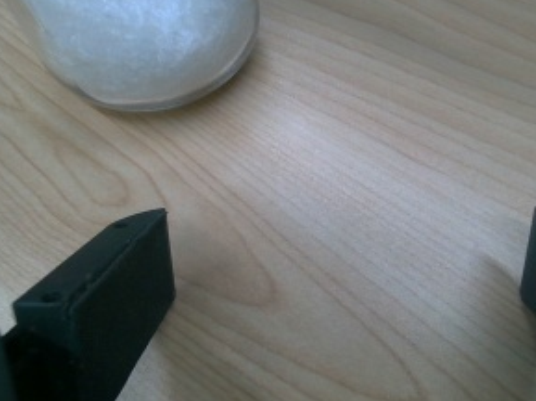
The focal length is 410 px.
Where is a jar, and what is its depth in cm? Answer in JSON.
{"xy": [141, 38], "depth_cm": 12.4}
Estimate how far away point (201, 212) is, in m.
0.132
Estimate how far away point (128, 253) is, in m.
0.072
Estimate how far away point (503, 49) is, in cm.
17.5
